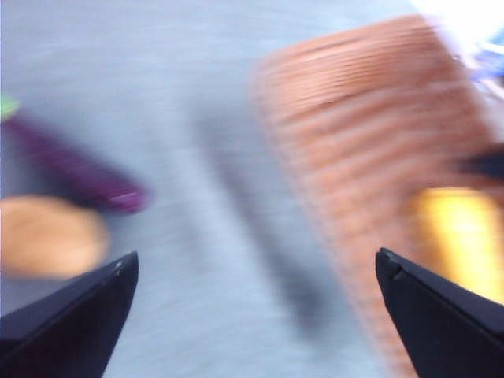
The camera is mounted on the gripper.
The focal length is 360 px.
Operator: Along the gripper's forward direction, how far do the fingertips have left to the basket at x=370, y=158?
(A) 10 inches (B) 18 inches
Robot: (A) 10 inches
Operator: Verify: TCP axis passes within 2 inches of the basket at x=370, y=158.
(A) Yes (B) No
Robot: (B) No
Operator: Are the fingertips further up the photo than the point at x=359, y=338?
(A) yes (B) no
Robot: (A) yes
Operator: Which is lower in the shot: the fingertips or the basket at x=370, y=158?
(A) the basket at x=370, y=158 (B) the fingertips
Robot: (B) the fingertips
